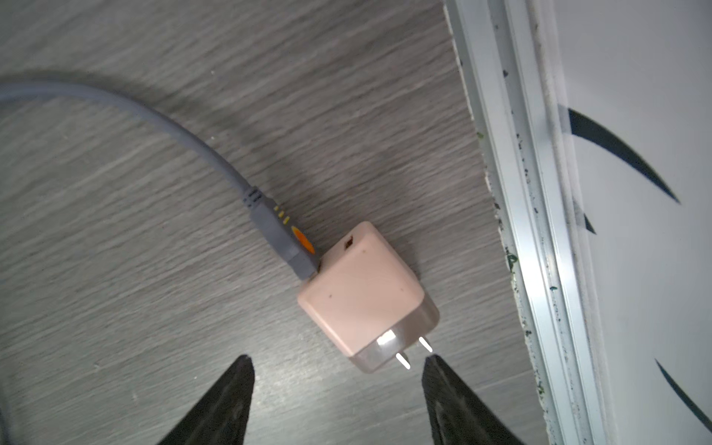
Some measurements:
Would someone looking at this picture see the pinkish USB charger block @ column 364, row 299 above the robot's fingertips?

yes

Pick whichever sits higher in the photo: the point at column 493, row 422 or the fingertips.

the fingertips

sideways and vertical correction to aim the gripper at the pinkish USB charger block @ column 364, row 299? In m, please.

0.008 m to the right, 0.020 m up

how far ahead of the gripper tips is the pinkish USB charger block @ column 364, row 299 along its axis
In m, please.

approximately 0.013 m

